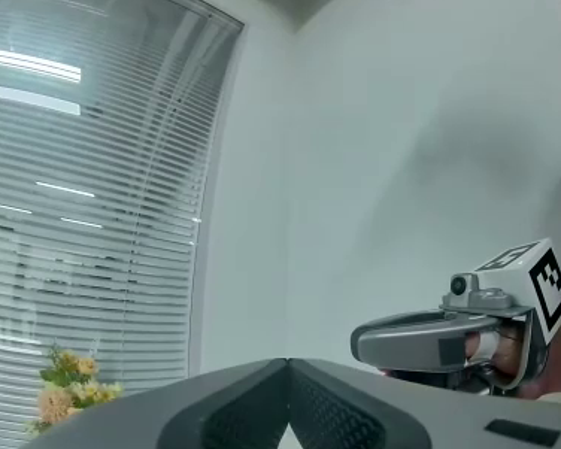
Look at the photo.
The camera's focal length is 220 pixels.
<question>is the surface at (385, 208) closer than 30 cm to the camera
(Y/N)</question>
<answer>N</answer>
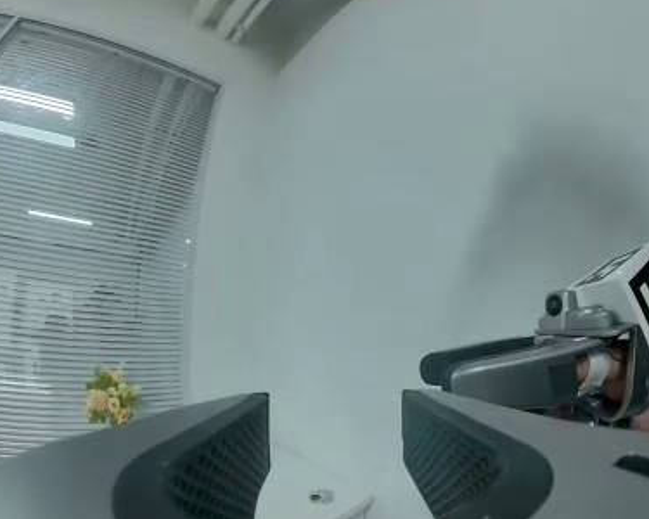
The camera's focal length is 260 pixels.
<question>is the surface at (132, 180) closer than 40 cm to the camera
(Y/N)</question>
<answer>N</answer>
